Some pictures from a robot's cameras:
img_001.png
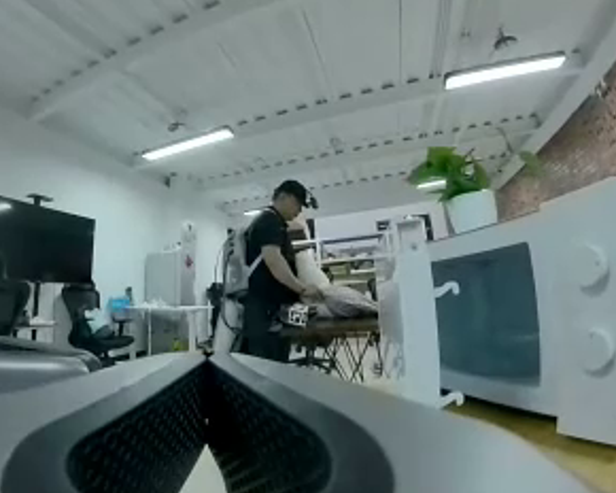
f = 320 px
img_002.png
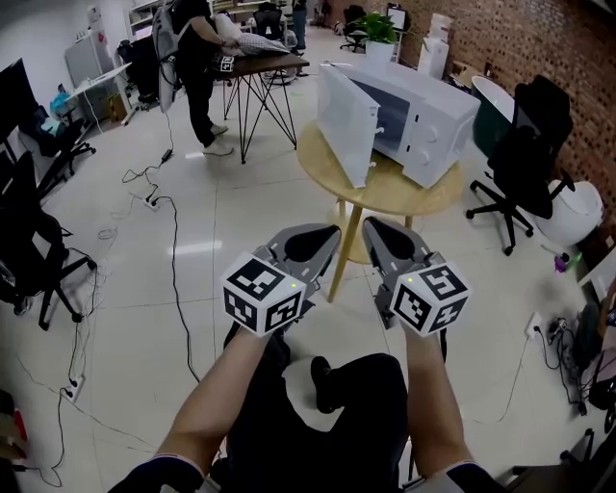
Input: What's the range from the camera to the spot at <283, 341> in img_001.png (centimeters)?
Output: 179
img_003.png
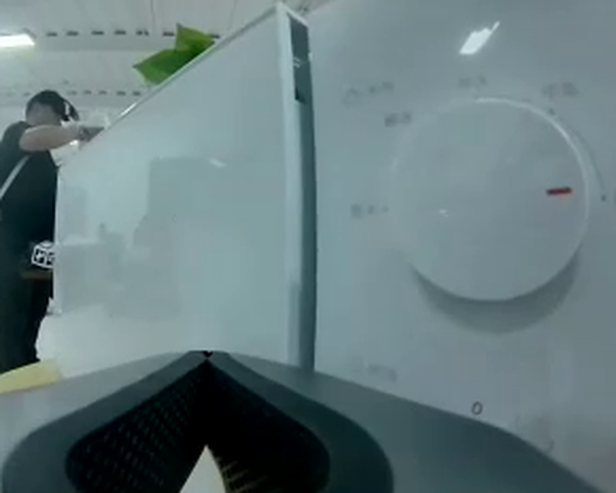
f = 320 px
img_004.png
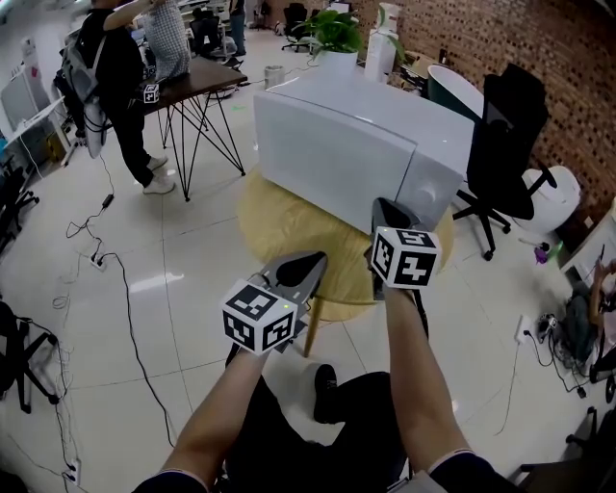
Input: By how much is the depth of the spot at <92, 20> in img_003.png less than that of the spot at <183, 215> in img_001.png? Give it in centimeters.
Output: 259
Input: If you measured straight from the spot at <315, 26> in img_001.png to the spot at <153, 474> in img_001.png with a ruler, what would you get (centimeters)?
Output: 286
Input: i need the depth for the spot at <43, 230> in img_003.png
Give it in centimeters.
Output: 106
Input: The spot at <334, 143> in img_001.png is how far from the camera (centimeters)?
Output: 441
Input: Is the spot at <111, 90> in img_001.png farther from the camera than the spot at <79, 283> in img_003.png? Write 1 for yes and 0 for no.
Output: 1
